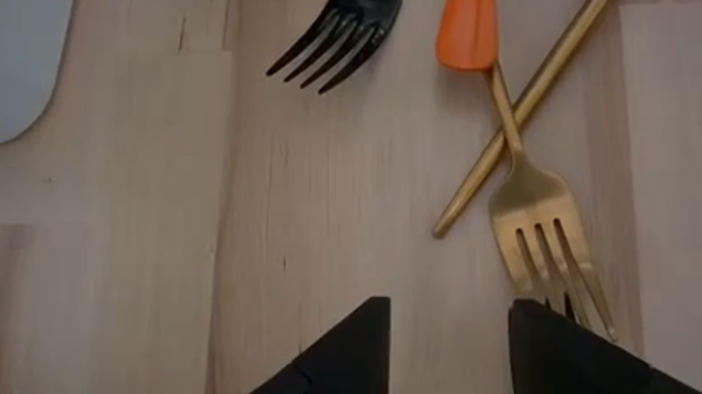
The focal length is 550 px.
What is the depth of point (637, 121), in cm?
18.2
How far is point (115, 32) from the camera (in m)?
0.204
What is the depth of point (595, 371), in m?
0.074
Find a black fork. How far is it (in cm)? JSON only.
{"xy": [345, 25], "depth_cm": 19.2}
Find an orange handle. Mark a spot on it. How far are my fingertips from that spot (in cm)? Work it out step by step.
Where the fingertips would meet: pixel (460, 330), depth ≈ 11.0 cm
Orange handle: pixel (467, 10), depth ≈ 17.6 cm
Ahead = object depth - fingertip depth = 17.6 - 11.0 = 6.6 cm
Right of the fingertips ≈ 0.8 cm
Down from the fingertips ≈ -9.2 cm
Distance = sqrt(ahead^2 + right^2 + down^2) = sqrt(6.6^2 + 0.8^2 + (-9.2)^2) = 11.4 cm
